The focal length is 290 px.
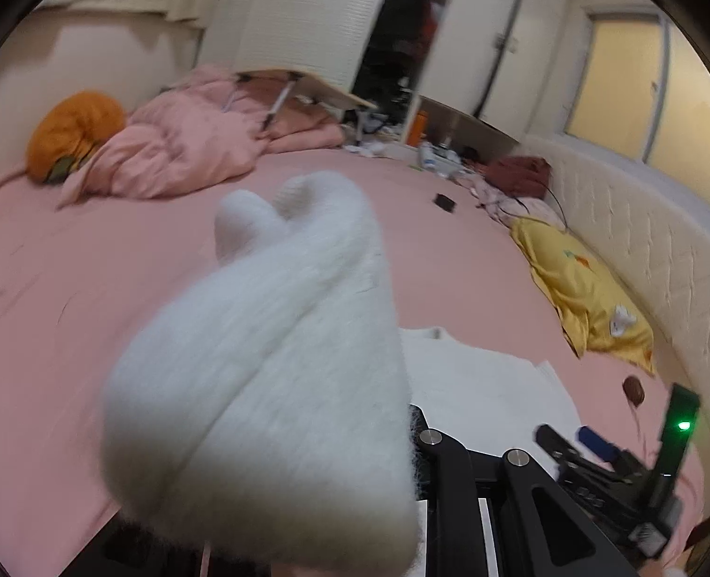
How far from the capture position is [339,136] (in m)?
1.151

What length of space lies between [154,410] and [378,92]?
165.5 cm

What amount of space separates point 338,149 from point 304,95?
1.101 feet

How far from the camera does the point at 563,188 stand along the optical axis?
1.009 meters

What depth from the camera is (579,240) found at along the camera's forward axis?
90.3 cm

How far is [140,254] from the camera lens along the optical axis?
32.2cm

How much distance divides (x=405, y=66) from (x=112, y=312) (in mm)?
1728

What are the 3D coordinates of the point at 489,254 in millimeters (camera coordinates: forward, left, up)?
(679, -339, 89)

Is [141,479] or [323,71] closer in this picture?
[141,479]

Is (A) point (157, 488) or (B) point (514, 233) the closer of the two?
(A) point (157, 488)

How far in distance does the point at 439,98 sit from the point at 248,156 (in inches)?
46.13

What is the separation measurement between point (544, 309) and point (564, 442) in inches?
18.31

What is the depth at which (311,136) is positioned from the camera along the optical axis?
3.370ft

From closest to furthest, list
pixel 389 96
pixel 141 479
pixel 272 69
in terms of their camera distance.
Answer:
pixel 141 479, pixel 272 69, pixel 389 96

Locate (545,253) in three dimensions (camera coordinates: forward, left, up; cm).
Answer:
(68.2, -53.3, 10.6)

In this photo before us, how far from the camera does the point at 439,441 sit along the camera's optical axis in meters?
0.072

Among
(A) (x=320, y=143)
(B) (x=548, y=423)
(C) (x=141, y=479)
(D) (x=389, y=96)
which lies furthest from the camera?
(D) (x=389, y=96)

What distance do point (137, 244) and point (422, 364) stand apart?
421 millimetres

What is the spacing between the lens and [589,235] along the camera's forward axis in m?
0.851

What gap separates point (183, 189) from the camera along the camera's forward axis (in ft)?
1.572

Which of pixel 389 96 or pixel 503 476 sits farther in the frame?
pixel 389 96

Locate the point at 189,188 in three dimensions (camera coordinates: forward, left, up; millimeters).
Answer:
(490, 329, 206)

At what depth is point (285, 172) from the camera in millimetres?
737
